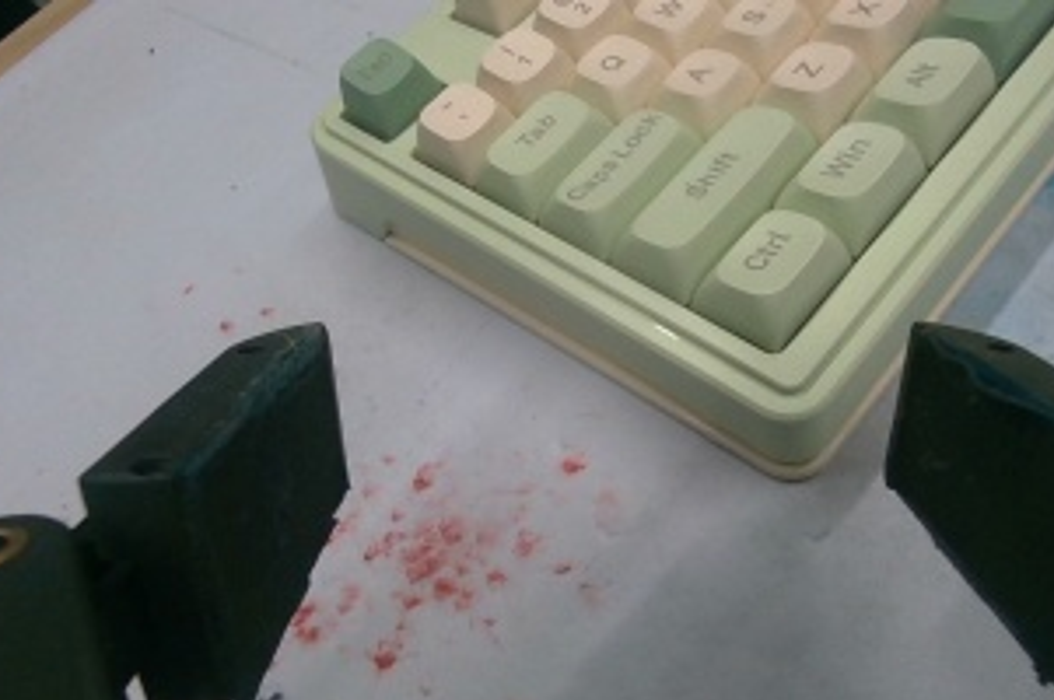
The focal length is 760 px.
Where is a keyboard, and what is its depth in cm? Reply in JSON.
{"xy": [719, 183], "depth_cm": 13.4}
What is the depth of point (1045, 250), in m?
0.143
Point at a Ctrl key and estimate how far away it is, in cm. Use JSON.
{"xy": [782, 271], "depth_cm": 12.2}
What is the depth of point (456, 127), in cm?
15.6
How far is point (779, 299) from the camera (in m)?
0.121
